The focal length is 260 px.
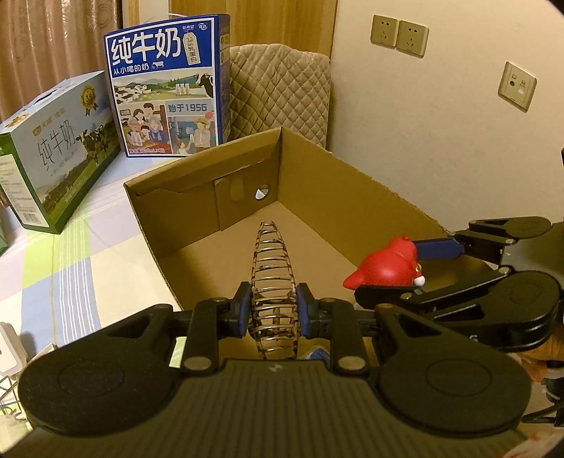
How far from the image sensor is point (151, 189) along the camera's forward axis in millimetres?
254

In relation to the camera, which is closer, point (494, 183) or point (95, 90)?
point (95, 90)

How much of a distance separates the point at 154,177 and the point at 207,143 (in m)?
0.252

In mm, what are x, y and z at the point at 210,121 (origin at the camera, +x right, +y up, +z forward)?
(-117, 188, 444)

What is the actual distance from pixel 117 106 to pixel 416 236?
542 millimetres

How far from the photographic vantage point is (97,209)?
38.4 centimetres

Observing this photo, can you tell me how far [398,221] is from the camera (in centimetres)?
24.7

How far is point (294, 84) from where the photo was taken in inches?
24.47

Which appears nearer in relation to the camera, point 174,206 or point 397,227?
point 397,227

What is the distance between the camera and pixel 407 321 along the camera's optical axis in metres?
0.081

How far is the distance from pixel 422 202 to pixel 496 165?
0.264 m

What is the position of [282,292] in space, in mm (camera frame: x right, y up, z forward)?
(4, -37, 138)

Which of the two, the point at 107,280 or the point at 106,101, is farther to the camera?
the point at 106,101

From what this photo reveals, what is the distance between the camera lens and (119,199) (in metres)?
0.405

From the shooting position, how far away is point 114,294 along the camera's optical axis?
281 mm

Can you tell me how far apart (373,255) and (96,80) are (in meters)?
0.551

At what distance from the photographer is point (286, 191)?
1.268 ft

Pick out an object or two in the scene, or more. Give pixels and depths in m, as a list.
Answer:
- checked bedsheet (71, 246): 0.324 m
- spiral-ribbed hair clip (273, 282): 0.143 m
